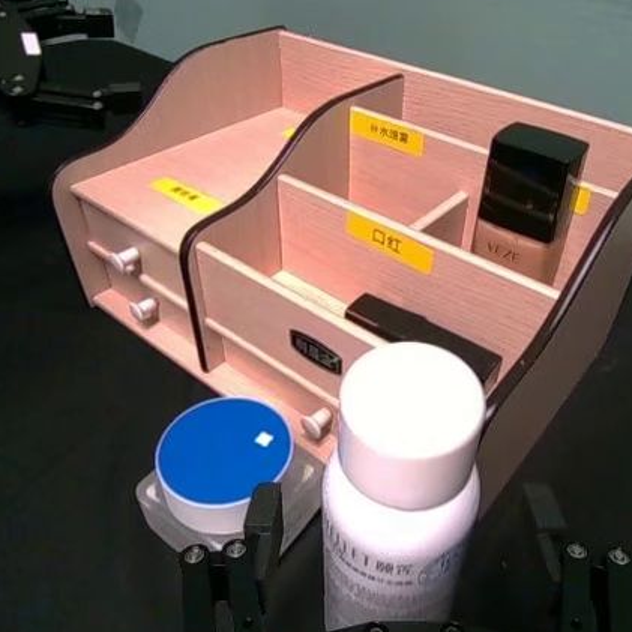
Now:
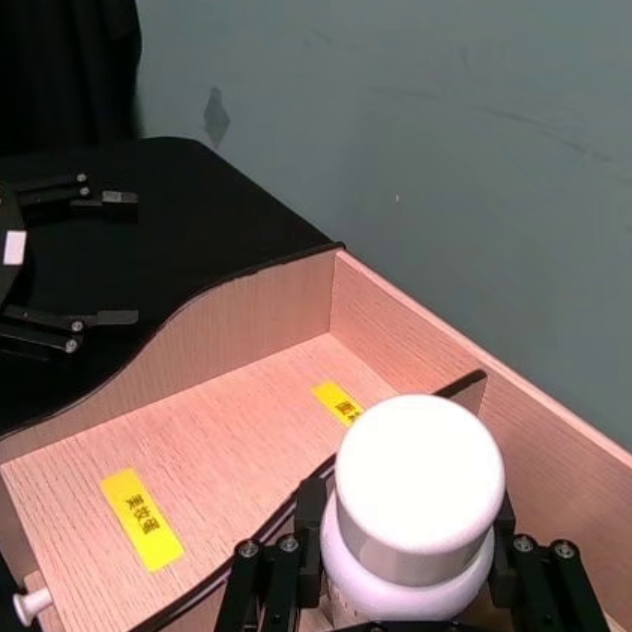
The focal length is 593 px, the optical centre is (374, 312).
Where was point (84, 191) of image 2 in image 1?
[68, 8]
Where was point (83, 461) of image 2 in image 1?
[130, 177]
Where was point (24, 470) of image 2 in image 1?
[89, 186]
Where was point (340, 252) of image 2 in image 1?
[281, 32]
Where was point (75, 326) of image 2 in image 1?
[96, 94]
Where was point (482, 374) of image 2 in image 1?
[400, 75]
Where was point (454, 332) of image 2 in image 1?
[376, 57]
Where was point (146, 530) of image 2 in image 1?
[191, 199]
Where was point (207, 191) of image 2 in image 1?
[137, 74]
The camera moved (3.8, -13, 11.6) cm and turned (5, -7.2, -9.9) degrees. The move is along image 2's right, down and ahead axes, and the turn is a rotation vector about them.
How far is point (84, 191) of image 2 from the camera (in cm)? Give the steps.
Same point in image 1: (68, 8)
Lens distortion: small
With the camera's turn undone = (68, 8) rotated by (-5, 7.2, 9.9) degrees = (213, 46)
Parallax in y = 46 − 191 = -145 px
Pixels from centre = 46 − 312 = -266 px
Depth = (focal length × move down − pixels from centre × move ahead) ÷ parallax = (593 × (-13) − (-266) × 11.6) ÷ (-145) = (-7709 − (-3085.6)) ÷ (-145) = -4623.4 ÷ (-145) = 31.9 cm
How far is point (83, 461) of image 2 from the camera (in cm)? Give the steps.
Same point in image 1: (130, 177)
Lens distortion: small
With the camera's turn undone = (130, 177) rotated by (-5, 7.2, 9.9) degrees = (237, 203)
Parallax in y = 203 − 461 = -258 px
Pixels from centre = 203 − 312 = -109 px
Depth = (focal length × move down − pixels from centre × move ahead) ÷ parallax = (593 × (-13) − (-109) × 11.6) ÷ (-258) = (-7709 − (-1264.4)) ÷ (-258) = -6444.6 ÷ (-258) = 25.0 cm
